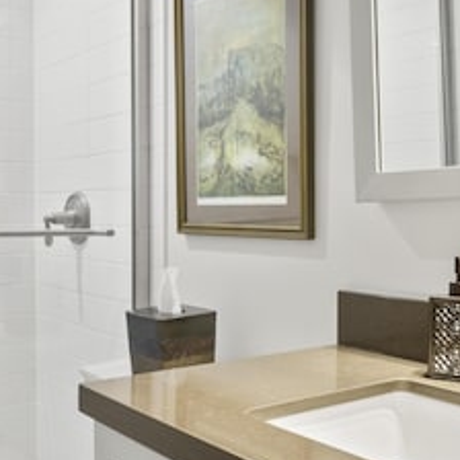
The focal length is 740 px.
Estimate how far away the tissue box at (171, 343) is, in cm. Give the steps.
Opposite edges: (127, 339), (216, 339)
Real size ≈ 19.0 cm
Apparent size = 216 − 127 = 89 px
Distance from the camera = focal length × real size ÷ apparent size = 740 × 19.0 ÷ 89 = 158.0 cm
